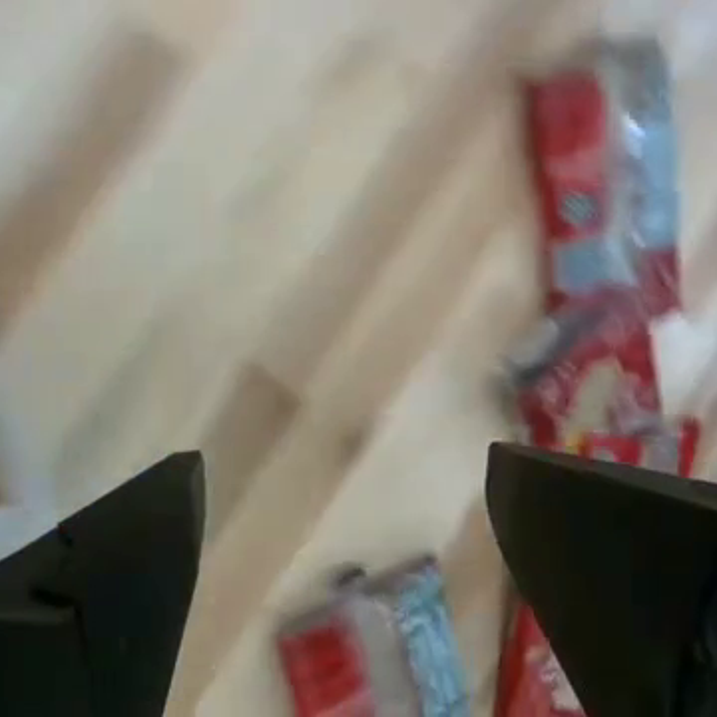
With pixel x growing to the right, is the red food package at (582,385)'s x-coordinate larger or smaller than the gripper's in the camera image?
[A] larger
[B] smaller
A
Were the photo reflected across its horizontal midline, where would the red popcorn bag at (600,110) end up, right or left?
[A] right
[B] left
A
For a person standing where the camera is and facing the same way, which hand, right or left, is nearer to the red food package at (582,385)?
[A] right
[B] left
A
